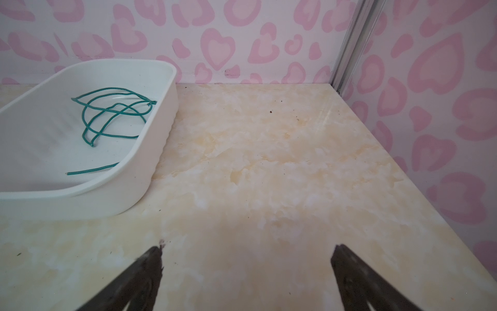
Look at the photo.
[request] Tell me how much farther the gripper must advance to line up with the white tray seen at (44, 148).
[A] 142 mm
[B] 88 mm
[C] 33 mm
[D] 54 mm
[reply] [A]
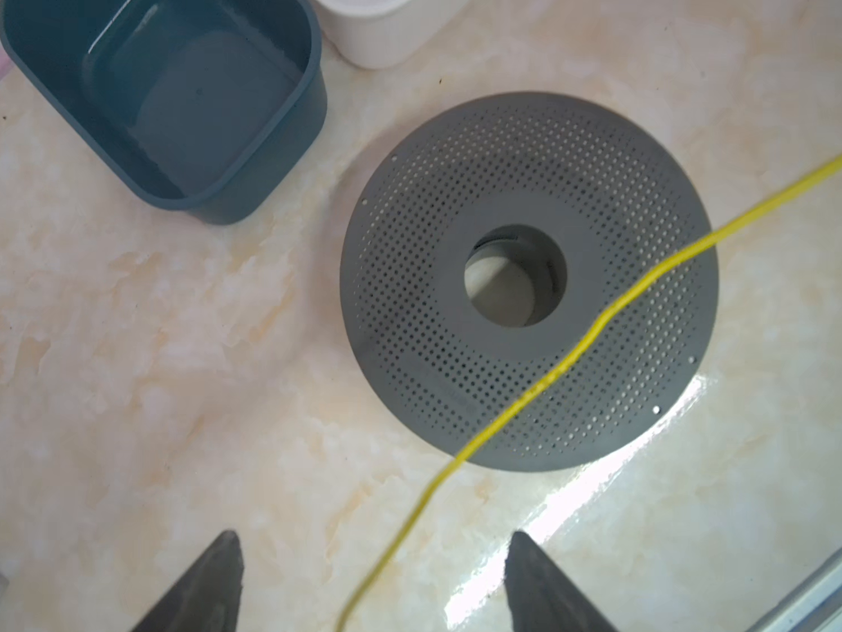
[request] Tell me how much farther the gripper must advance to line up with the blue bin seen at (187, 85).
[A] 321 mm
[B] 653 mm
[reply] [A]
